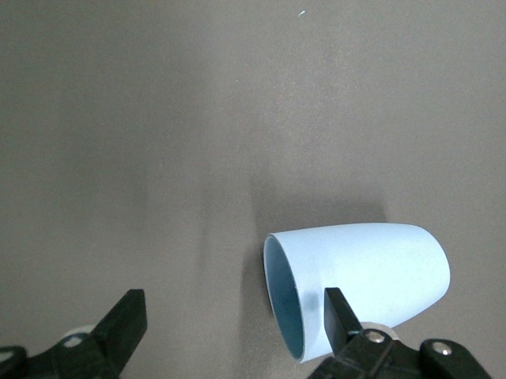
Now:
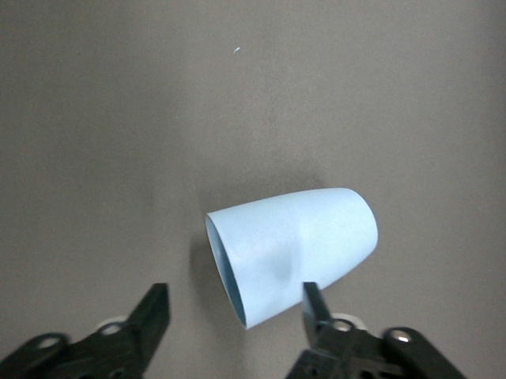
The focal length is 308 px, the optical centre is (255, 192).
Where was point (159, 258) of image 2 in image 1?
[213, 224]
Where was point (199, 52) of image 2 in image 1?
[262, 13]
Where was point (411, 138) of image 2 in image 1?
[479, 120]
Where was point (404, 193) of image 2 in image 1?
[467, 177]
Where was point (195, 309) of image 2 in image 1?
[246, 277]
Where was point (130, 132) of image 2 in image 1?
[188, 93]
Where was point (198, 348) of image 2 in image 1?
[247, 316]
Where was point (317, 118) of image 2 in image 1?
[381, 91]
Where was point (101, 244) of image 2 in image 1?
[156, 205]
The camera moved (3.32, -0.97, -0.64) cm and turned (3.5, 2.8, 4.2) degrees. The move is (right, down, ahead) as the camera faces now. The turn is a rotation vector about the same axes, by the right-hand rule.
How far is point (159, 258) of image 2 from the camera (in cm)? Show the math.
Same point in image 1: (213, 224)
Lens distortion: small
Without the rotation = (213, 224) rotated by (-3.5, -2.8, -4.2) degrees = (200, 247)
Disparity in x = 200 - 159 = 41 px
Pixels from centre = 200 - 255 = -55 px
Depth = (focal length * move right - pixels from centre * move ahead) / disparity = (308 * 3.32 - (-55) * (-0.64)) / 41 = (1022.56 - 35.2) / 41 = 987.36 / 41 = 24.1 cm
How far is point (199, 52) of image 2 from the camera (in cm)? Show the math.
Same point in image 1: (262, 13)
Lens distortion: small
Without the rotation = (262, 13) rotated by (-3.5, -2.8, -4.2) degrees = (235, 38)
Disparity in x = 235 - 199 = 36 px
Pixels from centre = 235 - 255 = -20 px
Depth = (focal length * move right - pixels from centre * move ahead) / disparity = (308 * 3.32 - (-20) * (-0.64)) / 36 = (1022.56 - 12.8) / 36 = 1009.76 / 36 = 28.0 cm
